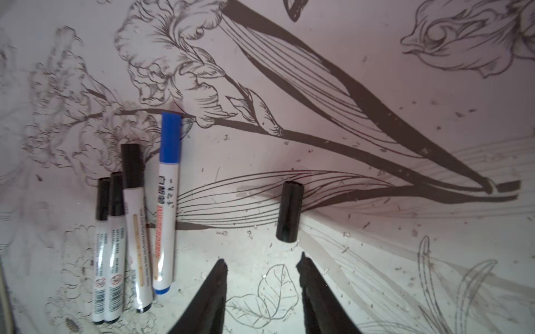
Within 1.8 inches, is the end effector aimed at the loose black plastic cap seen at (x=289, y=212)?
yes

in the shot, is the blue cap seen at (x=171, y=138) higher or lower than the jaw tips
higher

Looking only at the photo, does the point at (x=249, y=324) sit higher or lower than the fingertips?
lower

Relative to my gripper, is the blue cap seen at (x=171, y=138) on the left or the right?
left

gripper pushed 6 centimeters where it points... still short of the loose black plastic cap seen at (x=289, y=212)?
no

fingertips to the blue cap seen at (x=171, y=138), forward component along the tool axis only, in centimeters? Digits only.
6.9

